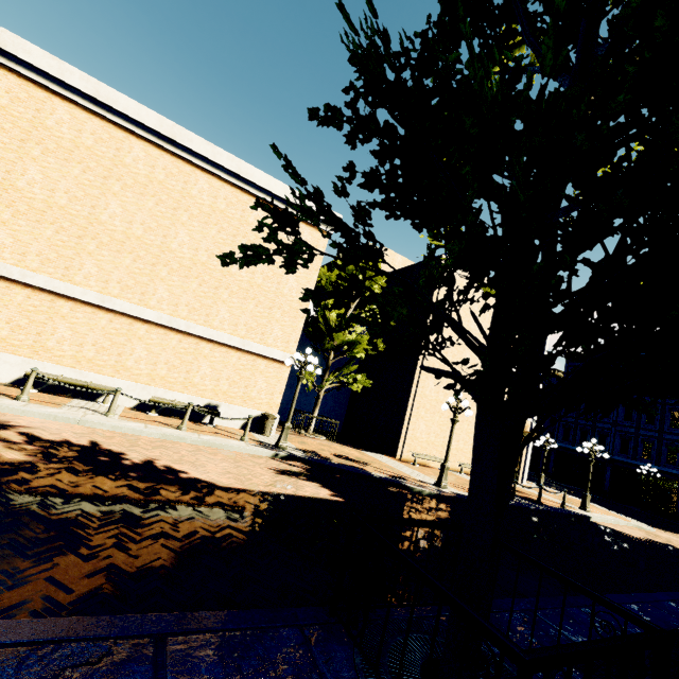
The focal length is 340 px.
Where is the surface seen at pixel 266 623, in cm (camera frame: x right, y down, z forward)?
(-68, 267, 319)

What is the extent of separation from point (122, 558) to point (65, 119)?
1419 cm

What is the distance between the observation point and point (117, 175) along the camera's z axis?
12.1m

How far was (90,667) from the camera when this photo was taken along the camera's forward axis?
233 cm

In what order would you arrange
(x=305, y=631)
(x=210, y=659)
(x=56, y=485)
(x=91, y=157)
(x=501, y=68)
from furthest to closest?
(x=91, y=157), (x=56, y=485), (x=305, y=631), (x=210, y=659), (x=501, y=68)

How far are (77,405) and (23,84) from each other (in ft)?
34.5

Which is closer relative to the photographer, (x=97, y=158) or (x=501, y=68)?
(x=501, y=68)

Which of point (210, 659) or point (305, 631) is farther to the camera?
point (305, 631)

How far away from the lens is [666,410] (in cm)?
2920

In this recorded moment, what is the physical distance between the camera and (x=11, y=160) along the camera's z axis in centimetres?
1076

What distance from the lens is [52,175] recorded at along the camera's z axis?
11227mm

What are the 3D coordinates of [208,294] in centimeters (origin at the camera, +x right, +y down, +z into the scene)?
(-517, -178, 1340)

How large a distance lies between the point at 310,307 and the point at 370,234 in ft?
64.5

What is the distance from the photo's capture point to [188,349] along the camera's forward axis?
42.7 feet

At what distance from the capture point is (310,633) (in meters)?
3.23

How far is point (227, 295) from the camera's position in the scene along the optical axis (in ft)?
45.1

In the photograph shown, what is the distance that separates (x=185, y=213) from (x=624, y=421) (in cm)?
3919

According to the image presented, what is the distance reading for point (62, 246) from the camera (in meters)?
11.3

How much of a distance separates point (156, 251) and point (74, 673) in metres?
12.7

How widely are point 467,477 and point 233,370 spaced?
13079 mm

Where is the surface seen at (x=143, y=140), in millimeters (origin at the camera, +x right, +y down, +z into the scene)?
(-7203, -7320, 12492)

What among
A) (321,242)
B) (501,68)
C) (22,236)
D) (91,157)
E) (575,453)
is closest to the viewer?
(501,68)
